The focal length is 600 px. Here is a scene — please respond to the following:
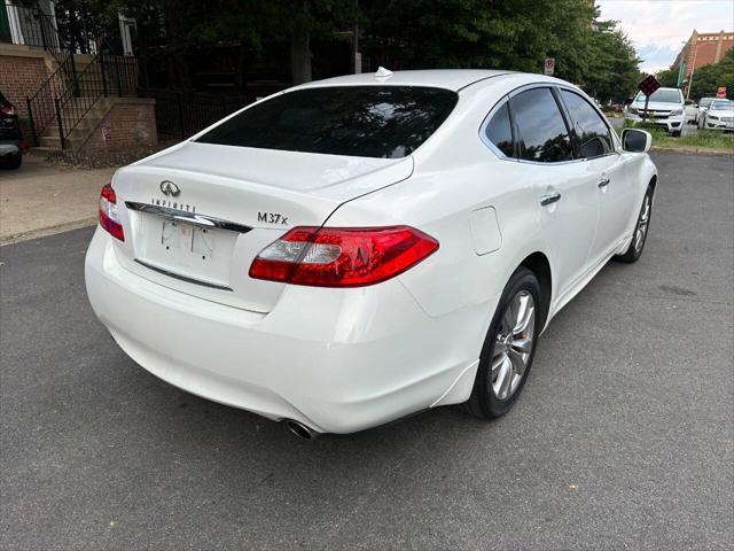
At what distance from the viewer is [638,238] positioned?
544 cm

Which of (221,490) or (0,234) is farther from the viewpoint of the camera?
(0,234)

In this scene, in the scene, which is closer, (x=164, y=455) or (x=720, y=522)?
(x=720, y=522)

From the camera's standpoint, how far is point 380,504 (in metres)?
2.41

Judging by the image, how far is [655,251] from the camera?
19.9ft

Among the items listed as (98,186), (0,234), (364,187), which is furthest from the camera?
(98,186)

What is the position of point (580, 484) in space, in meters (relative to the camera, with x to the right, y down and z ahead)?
(0.90, 0.88, 2.51)

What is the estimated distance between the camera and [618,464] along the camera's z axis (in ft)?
8.68

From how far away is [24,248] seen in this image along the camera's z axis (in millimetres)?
6129

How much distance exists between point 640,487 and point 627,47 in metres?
60.8

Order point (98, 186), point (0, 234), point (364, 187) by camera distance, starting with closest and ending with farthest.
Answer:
point (364, 187), point (0, 234), point (98, 186)

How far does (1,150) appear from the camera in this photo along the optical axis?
10094mm

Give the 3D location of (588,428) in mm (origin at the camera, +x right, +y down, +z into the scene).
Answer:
(1084, 748, 2912)

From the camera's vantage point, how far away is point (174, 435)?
9.36 ft

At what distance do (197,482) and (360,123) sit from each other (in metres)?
1.77

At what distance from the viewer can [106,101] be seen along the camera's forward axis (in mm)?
13094

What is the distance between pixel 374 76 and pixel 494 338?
1809mm

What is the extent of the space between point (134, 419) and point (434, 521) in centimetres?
159

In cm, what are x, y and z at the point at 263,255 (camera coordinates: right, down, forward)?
(-37, -7, 212)

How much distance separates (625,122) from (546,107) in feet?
58.6

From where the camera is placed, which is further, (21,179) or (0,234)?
(21,179)

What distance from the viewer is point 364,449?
276 centimetres

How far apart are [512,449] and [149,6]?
1481 centimetres
